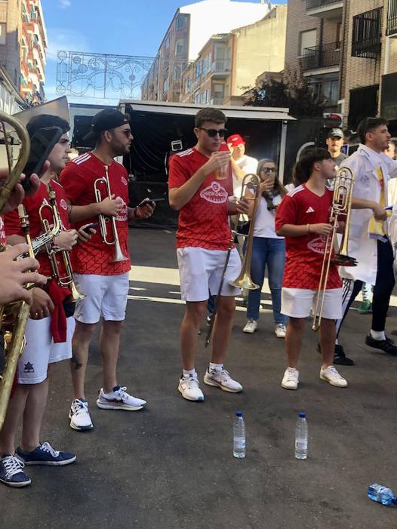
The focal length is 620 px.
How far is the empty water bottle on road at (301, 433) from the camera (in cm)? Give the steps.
Opposite edges: (302, 411), (301, 460)
Actual size ≈ 30.1 cm
Size in pixels = √((302 - 301)² + (460 - 411)²) = 49 px
Depth = focal length · actual size / size in pixels = 620 · 30.1 / 49 = 380.9 cm
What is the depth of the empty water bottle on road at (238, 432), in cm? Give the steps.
Opposite edges: (240, 411), (239, 458)
Actual size ≈ 29.5 cm
Size in pixels = √((240 - 239)² + (458 - 411)²) = 47 px
Depth = focal length · actual size / size in pixels = 620 · 29.5 / 47 = 389.1 cm
